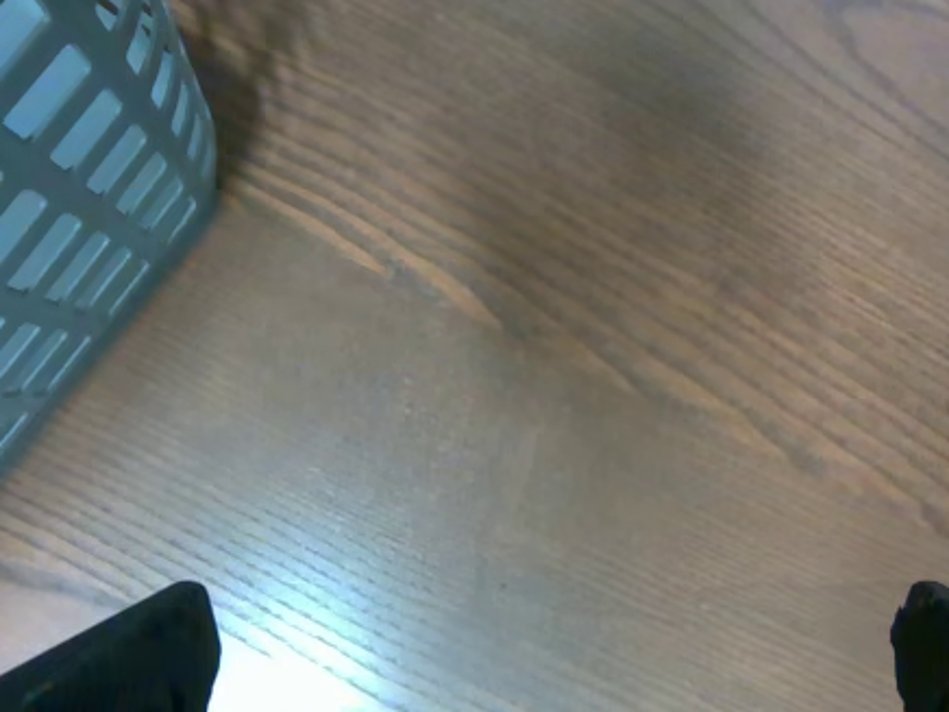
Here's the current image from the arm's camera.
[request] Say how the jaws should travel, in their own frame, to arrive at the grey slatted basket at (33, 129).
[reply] The gripper should go 127 millimeters left, 51 millimeters up and 111 millimeters forward.
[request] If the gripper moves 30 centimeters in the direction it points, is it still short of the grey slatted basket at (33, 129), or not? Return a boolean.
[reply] False
